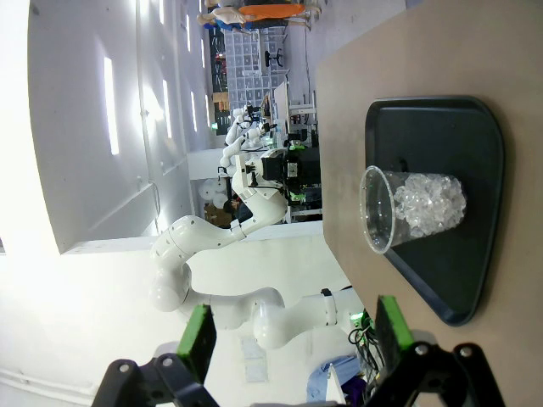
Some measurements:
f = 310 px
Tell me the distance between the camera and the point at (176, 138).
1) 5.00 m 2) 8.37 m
1) 5.00 m
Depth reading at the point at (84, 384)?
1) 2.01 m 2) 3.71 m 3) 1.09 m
1) 2.01 m
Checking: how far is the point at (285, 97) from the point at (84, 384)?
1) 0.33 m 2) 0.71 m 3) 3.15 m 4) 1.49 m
3) 3.15 m
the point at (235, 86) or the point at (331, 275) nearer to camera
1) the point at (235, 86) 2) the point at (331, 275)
2) the point at (331, 275)
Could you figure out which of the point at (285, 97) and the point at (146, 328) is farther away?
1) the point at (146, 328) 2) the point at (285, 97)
2) the point at (285, 97)
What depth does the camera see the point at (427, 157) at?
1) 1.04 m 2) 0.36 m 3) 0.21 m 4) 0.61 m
2) 0.36 m
